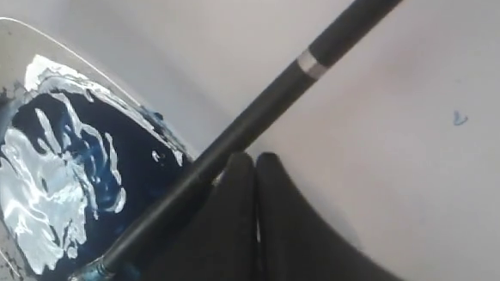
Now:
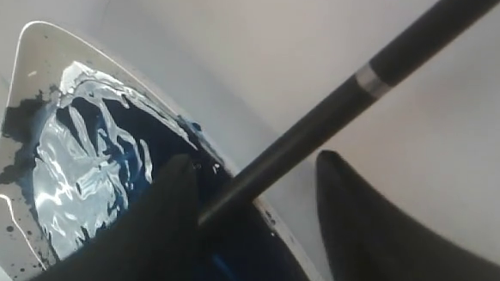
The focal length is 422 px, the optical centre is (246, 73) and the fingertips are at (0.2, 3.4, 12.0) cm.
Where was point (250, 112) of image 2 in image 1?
[210, 100]
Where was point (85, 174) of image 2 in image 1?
[51, 171]
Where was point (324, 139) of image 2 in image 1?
[273, 119]
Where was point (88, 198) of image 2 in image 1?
[55, 195]
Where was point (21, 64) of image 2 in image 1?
out of view
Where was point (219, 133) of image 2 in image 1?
[181, 123]
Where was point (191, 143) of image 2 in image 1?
[153, 133]
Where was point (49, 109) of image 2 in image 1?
[13, 106]
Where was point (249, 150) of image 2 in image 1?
[210, 133]
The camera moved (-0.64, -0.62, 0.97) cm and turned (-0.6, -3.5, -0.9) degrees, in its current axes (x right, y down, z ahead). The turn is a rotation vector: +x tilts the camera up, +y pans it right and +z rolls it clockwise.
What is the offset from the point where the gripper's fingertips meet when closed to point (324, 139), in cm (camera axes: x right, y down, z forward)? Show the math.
Same point in image 1: (273, 119)
Lens distortion: small
Corrected for the turn = (273, 119) rotated by (0.6, 3.5, 0.9) degrees = (298, 115)
Shift in x = 298 - 324 = -26 px
Pixels from centre = 298 - 246 = 52 px
Depth = (focal length * move right - pixels from centre * move ahead) / shift = (422 * (-0.64) - 52 * 0.97) / (-26) = (-270.08 - 50.44) / (-26) = -320.52 / (-26) = 12.3 cm
Right of the camera = (x - centre x) * depth / focal length = (324 - 246) * 12.3 / 422 = 2.3 cm
Down from the camera = (y - centre y) * depth / focal length = (139 - 73) * 12.3 / 422 = 1.9 cm
Offset = (right, down, depth) - fingertips = (2.3, 1.9, 12.3) - (0.2, 3.4, 12.0) = (2.1, -1.5, 0.3) cm
Between the fingers? maybe
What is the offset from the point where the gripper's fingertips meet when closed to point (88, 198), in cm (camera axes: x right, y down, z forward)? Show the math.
Same point in image 1: (55, 195)
Lens distortion: small
Corrected for the turn = (55, 195) rotated by (0.6, 3.5, 0.9) degrees = (84, 184)
Shift in y = 184 - 198 = -14 px
Pixels from centre = 184 - 73 = 111 px
Depth = (focal length * move down - pixels from centre * move ahead) / shift = (422 * (-0.62) - 111 * 0.97) / (-14) = (-261.64 - 107.67) / (-14) = -369.31 / (-14) = 26.4 cm
Right of the camera = (x - centre x) * depth / focal length = (88 - 246) * 26.4 / 422 = -9.9 cm
Down from the camera = (y - centre y) * depth / focal length = (198 - 73) * 26.4 / 422 = 7.8 cm
Offset = (right, down, depth) - fingertips = (-9.9, 7.8, 26.4) - (0.2, 3.4, 12.0) = (-10.1, 4.4, 14.4) cm
Between the fingers? no
